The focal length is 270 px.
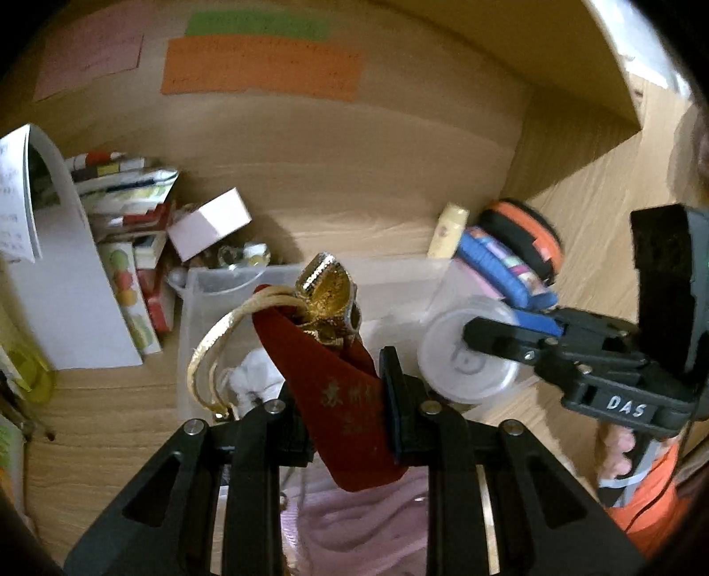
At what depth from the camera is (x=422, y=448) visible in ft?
0.220

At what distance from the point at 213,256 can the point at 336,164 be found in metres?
0.172

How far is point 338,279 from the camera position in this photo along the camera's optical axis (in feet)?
0.313

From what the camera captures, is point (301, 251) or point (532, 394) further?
point (301, 251)

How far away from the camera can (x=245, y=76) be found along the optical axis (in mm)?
189

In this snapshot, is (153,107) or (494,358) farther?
(153,107)

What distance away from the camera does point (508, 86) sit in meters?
0.293

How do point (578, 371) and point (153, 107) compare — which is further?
point (153, 107)

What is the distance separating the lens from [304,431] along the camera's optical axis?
7.3 cm

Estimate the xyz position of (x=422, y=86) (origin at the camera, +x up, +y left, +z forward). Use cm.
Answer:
(24.8, -8.5, 26.4)

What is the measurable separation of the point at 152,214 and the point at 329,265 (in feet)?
0.473

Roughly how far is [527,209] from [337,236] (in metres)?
0.294

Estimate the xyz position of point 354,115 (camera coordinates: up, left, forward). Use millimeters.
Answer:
(193, 0, 264)

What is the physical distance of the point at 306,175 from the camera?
288 mm

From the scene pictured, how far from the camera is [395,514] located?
0.113 m

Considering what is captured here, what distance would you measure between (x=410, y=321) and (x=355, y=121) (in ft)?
0.783

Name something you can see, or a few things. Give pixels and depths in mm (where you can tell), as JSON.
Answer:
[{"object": "desk", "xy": [111, 426]}, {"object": "clear plastic bin", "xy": [195, 319]}, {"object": "round frosted jar", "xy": [465, 359], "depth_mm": 145}, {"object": "gold cord", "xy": [213, 350]}, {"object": "red drawstring pouch", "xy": [350, 399], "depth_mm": 80}]

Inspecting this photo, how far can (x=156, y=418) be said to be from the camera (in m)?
0.153
